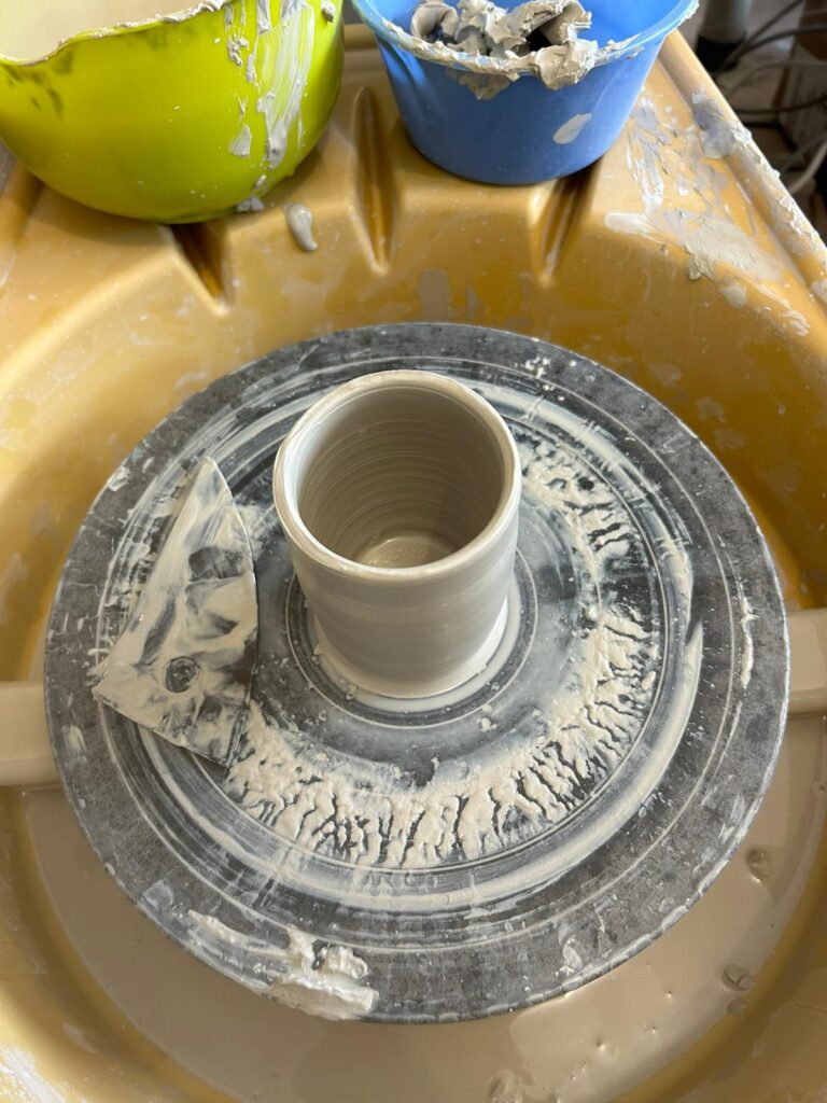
Along the viewing direction, how far away is the cup rim at column 369, row 386?
[A] 43 cm
[B] 105 cm
[C] 27 cm
[D] 67 cm

A

How wide is the cup rim at column 369, row 386, so I know how far to open the claw?
[A] 5 cm
[B] 9 cm
[C] 2 cm
[D] 16 cm

B

Is the pottery wheel at column 465, row 771 small enough across to fit a 10 cm opening?
[A] No
[B] Yes

A

Next, the distance between the pottery wheel at column 465, row 771 and the cup rim at column 369, row 386.
[A] 9 cm
[B] 5 cm
[C] 3 cm
[D] 15 cm

D

